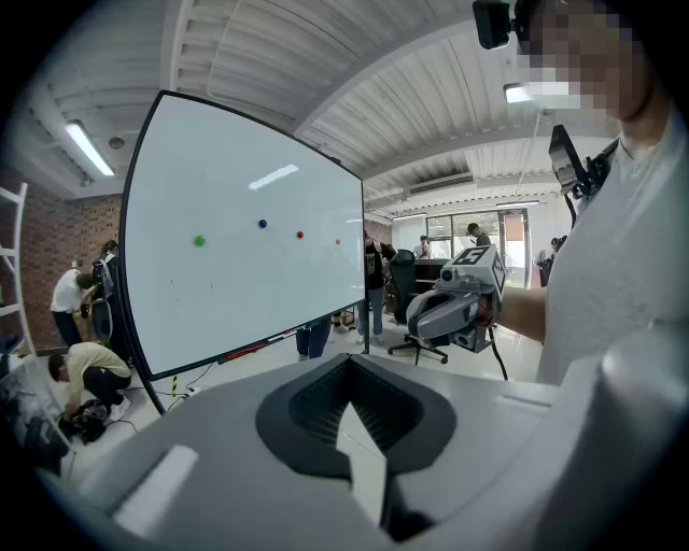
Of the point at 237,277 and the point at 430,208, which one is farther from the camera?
the point at 430,208

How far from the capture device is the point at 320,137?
6.577ft

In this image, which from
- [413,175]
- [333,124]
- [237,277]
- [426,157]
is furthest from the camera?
[413,175]

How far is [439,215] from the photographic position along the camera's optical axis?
15.664ft

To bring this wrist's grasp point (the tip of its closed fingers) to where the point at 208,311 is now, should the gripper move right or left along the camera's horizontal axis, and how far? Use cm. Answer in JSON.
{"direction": "left", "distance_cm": 44.8}

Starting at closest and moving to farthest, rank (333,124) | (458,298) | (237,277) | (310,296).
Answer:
(458,298) < (237,277) < (310,296) < (333,124)

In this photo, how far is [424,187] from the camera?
125.03 inches

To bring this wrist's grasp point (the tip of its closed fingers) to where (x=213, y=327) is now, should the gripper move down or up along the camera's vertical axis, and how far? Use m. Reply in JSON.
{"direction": "down", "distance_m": 0.122}

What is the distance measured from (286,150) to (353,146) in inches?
89.75

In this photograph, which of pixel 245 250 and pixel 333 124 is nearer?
pixel 245 250

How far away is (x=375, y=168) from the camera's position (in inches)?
110.36

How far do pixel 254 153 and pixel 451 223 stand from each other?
568.9 cm

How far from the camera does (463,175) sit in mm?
2486

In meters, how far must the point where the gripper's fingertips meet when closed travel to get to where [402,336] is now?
2.32

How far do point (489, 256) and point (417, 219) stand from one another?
568.9cm

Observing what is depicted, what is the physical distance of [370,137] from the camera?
201.1 centimetres

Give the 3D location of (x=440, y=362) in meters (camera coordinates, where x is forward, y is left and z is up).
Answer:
(1.496, -1.027, -0.959)

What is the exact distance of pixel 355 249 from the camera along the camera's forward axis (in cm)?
107.8

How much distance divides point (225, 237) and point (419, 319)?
59.2cm

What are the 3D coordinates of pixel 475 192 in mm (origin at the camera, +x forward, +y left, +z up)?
(3307, -3355, 2144)

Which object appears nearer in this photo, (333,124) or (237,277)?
(237,277)

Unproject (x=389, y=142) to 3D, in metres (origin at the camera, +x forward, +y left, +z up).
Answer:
(2.111, -0.676, 2.087)

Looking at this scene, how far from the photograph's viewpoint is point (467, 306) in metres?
0.17

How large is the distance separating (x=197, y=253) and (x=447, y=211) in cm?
592.2

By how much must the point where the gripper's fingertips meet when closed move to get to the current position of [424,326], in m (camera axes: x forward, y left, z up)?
(0.055, -0.079, -0.005)

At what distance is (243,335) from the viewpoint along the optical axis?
0.51m

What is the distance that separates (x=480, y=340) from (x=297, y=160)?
3.016 feet
